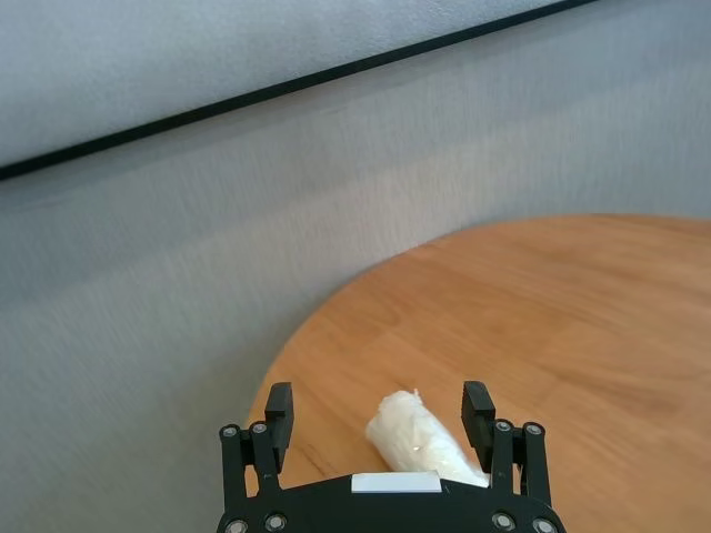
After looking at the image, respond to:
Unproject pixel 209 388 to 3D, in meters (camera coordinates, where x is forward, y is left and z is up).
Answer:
(0.568, 0.184, -0.153)

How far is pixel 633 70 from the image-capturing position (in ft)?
2.04

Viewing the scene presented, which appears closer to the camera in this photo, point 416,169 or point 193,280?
point 193,280

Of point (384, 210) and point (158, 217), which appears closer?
point (158, 217)

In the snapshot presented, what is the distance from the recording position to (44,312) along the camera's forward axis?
45.2 cm

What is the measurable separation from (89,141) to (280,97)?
0.611 feet

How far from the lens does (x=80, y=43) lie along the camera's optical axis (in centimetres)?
35.7

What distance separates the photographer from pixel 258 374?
0.59 meters

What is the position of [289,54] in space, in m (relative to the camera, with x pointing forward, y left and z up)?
(0.423, 0.060, 0.211)

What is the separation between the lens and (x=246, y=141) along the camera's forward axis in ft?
1.51

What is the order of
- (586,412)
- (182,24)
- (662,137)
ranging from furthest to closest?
(662,137) > (182,24) > (586,412)

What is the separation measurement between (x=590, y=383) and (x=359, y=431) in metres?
0.19

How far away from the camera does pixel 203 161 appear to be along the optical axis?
1.482 feet

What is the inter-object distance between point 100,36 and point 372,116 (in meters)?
0.27

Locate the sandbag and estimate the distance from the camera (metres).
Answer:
(428,443), 0.282 metres

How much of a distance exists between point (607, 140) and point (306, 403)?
1.958ft

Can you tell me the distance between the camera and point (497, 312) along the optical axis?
44.7cm

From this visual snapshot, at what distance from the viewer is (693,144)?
2.424ft
